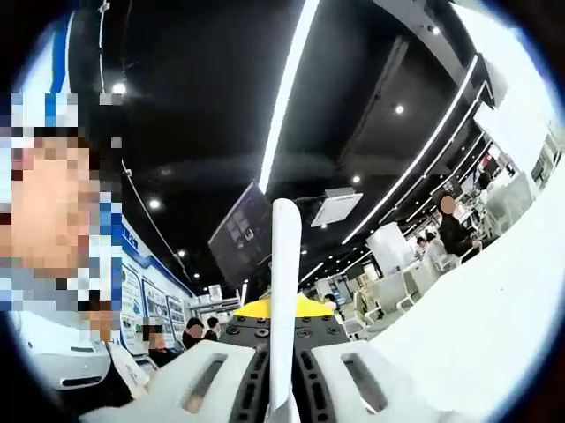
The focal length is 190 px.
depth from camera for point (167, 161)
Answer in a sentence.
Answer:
The camera is separated from point (167, 161) by 2.03 m.
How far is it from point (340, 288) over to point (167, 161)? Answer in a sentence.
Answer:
The straight-line distance between point (340, 288) and point (167, 161) is 5.40 m.
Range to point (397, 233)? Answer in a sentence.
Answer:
In camera coordinates, point (397, 233) has a depth of 5.72 m.
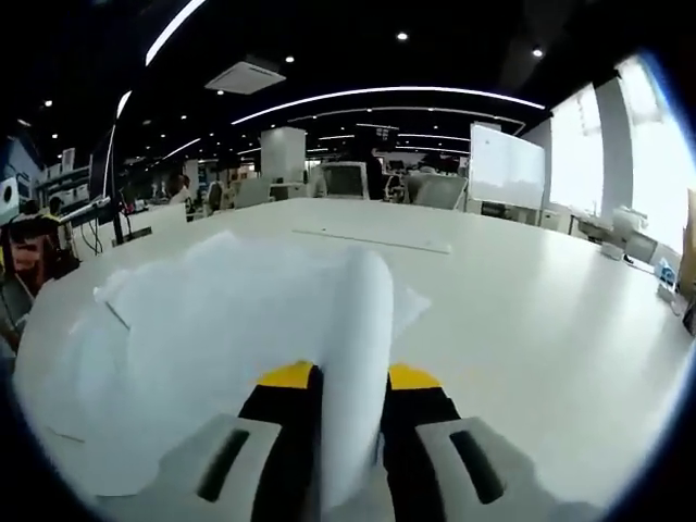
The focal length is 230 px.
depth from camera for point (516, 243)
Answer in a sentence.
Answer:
The camera is separated from point (516, 243) by 0.42 m.
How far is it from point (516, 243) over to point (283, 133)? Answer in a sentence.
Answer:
The straight-line distance between point (516, 243) and point (283, 133) is 6.05 m.
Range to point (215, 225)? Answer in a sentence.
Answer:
In camera coordinates, point (215, 225) has a depth of 0.54 m.
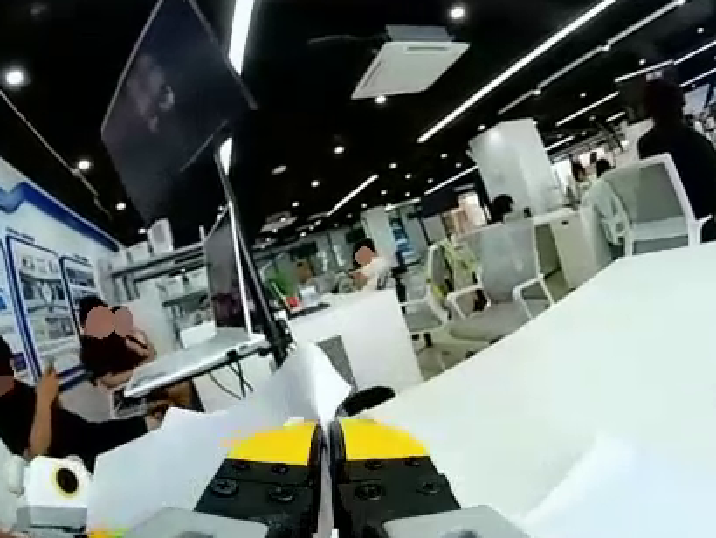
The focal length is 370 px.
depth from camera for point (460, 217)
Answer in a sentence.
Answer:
The camera is separated from point (460, 217) by 5.02 m.
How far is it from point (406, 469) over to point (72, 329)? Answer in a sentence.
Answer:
The straight-line distance between point (406, 469) and point (72, 329) is 3.55 m.
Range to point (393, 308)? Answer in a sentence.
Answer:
In camera coordinates, point (393, 308) has a depth of 2.09 m.
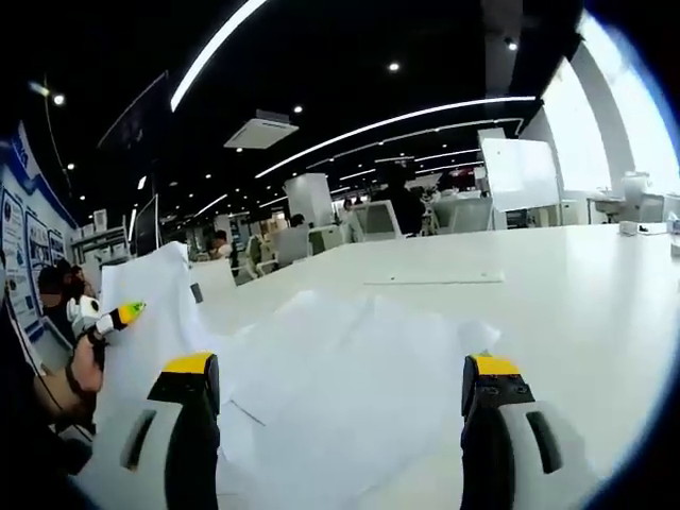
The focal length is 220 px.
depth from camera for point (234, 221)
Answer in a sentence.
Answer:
The camera is separated from point (234, 221) by 4.67 m.
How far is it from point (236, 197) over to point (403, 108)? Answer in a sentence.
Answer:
The straight-line distance between point (236, 197) and point (403, 108) is 4.01 m.
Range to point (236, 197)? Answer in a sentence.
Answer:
In camera coordinates, point (236, 197) has a depth of 4.62 m.
